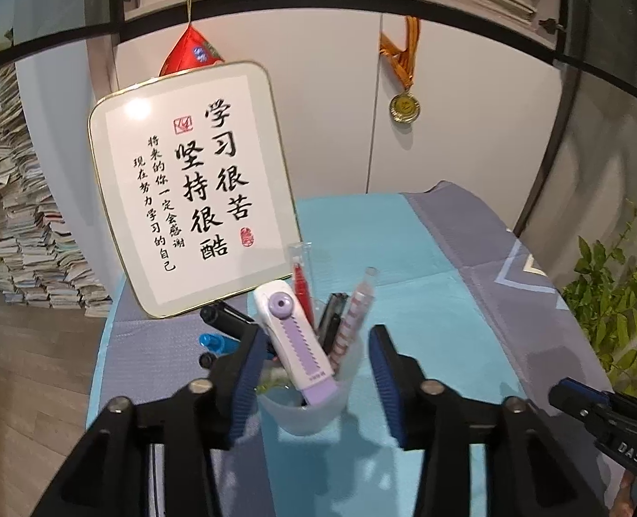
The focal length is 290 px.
1. Where in the image can you see a translucent cup? (Use None if it's out of view.)
(305, 411)
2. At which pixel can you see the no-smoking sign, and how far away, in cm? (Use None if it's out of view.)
None
3. How much distance separates the camera from the purple-and-white correction tape? (Unit: cm) A rough figure will do. (Use None if it's out of view.)
16
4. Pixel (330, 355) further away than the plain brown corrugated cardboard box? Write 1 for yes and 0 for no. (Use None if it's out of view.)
None
5. Give the pixel coordinates of a desk. (Use None if it's out of view.)
(436, 254)
